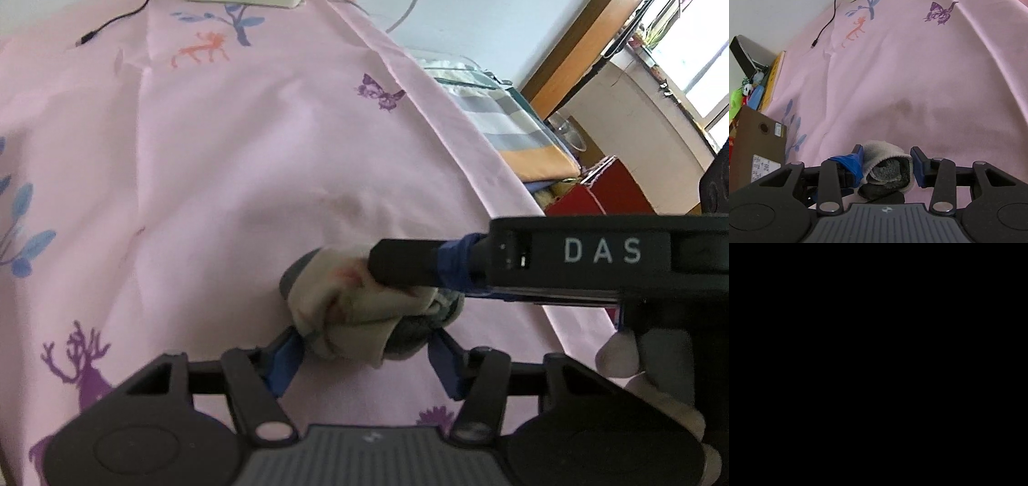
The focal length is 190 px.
Identify the one closer to the camera: the cardboard box at (756, 149) or point (964, 120).
=> point (964, 120)
Distance of point (999, 154) from the lens?
=> 13.7 cm
Distance from camera to point (933, 97) minus distance to point (903, 180): what is it?
=> 6.4 cm
